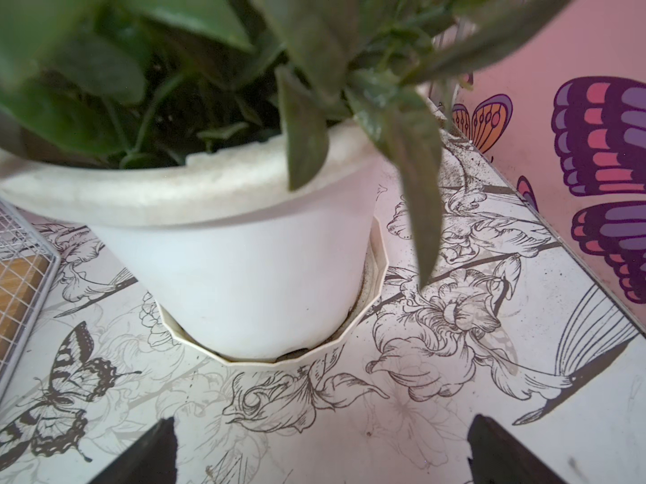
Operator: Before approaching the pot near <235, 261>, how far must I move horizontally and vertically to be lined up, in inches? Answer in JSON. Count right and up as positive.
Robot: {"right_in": -1.2, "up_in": 1.7}
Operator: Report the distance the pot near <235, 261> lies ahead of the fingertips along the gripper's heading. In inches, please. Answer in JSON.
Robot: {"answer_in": 1.1}
